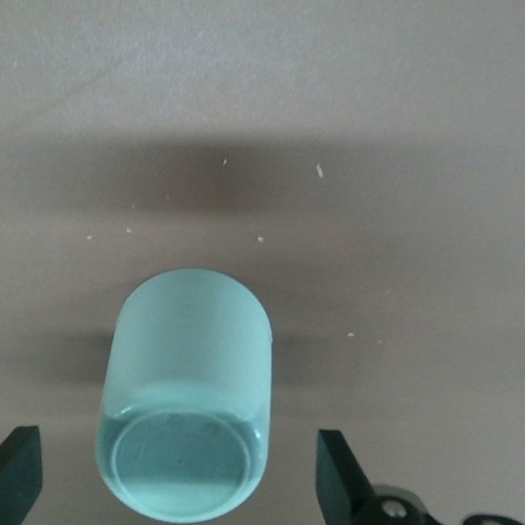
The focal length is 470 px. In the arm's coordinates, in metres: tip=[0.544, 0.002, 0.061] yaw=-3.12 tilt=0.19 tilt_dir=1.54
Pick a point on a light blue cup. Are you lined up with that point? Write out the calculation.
Light blue cup: pixel (185, 401)
Where the gripper would land: (183, 440)
Error right in the picture: about 0.003 m
Error up in the picture: about 0.029 m
Picture right, in the arm's axes = (cos(yaw), sin(yaw)) = (cos(-3.12), sin(-3.12)) = (-1.000, -0.022)
Picture up, in the arm's axes = (-sin(yaw), cos(yaw)) = (0.022, -1.000)
Move = error right * picture right + error up * picture up = 0.003 * (-1.000, -0.022) + 0.029 * (0.022, -1.000) = (-0.002, -0.029) m
Goal = tip + move = (0.544, 0.002) + (-0.002, -0.029) = (0.542, -0.027) m
Distance to move = sqrt((-0.002)^2 + (-0.029)^2) = 0.029 m
Lined up (within 0.02 m)? 0.029 >= 0.02, so no
